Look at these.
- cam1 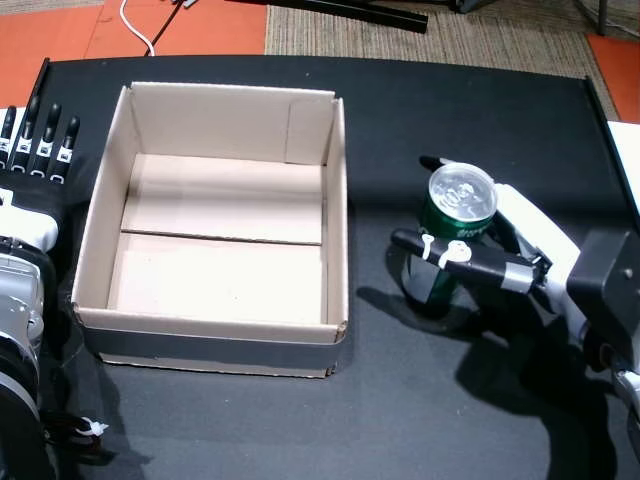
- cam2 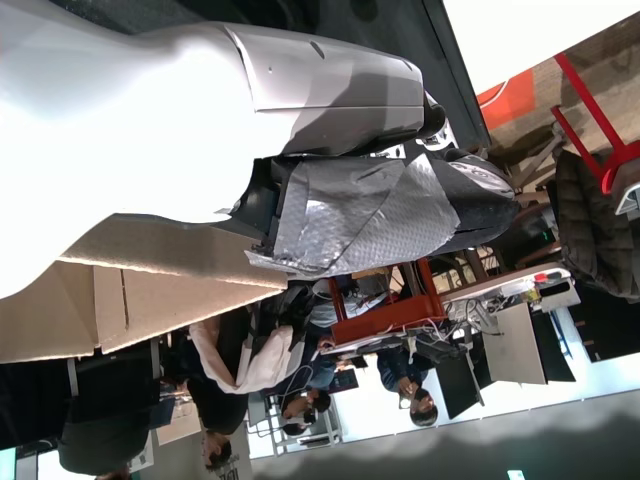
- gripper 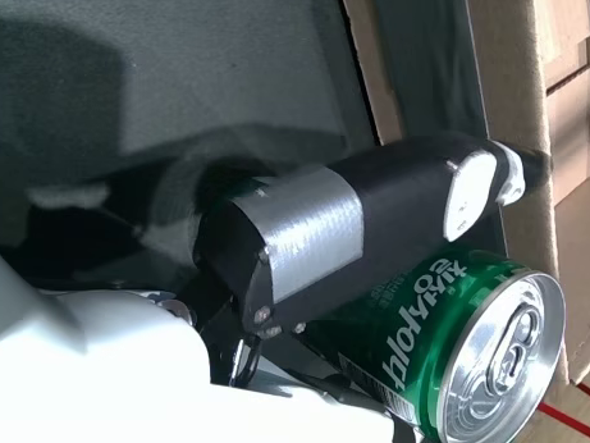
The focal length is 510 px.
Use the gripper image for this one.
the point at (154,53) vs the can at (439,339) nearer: can at (439,339)
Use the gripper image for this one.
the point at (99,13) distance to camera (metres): 0.168
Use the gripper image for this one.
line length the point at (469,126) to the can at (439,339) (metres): 0.109
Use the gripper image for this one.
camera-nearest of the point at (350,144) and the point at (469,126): point at (469,126)
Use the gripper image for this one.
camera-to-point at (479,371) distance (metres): 0.118
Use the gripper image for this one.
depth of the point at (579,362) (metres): 0.249
